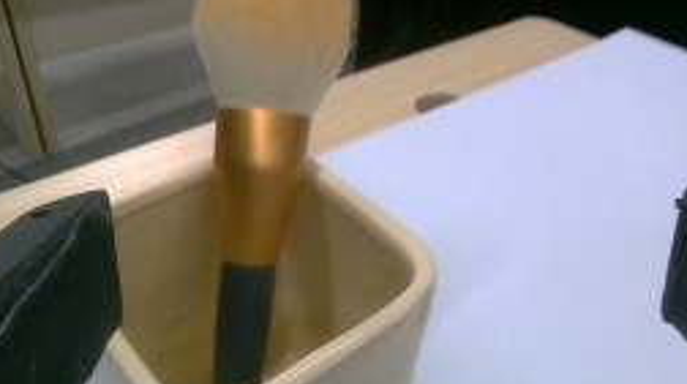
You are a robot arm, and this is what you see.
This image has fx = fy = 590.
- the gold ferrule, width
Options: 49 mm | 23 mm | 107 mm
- 23 mm
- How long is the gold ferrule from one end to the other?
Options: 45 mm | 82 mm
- 45 mm
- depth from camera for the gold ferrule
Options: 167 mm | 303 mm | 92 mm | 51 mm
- 167 mm
